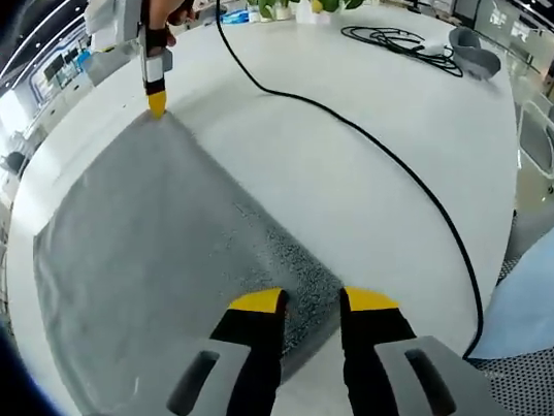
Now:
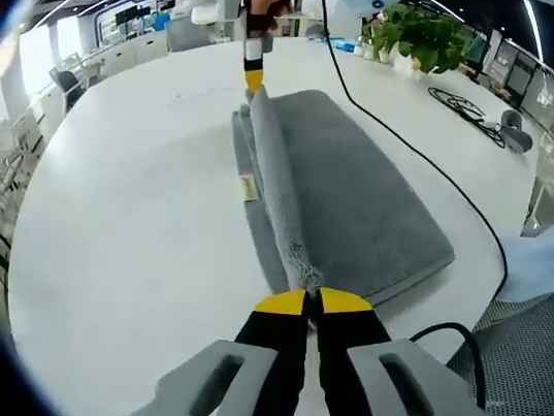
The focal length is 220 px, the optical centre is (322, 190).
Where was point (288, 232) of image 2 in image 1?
moved
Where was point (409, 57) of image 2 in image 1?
[303, 0]
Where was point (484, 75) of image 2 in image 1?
[426, 6]
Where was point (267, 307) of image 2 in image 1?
on the gripper
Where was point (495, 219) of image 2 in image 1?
[458, 221]
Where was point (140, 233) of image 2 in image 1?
out of view
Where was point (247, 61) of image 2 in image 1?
moved
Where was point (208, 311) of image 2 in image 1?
out of view
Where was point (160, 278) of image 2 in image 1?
out of view
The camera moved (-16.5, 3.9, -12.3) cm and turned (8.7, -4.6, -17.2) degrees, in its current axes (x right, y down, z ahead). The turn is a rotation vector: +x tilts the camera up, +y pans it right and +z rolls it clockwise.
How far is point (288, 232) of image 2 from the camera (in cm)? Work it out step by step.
Same point in image 1: it moved, so can't triangulate
Depth by eye ≈ 13.1 cm
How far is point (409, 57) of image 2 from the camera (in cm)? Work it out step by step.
Same point in image 1: (303, 0)
Lens distortion: too large to triangulate
Depth by eye ≈ 61.6 cm
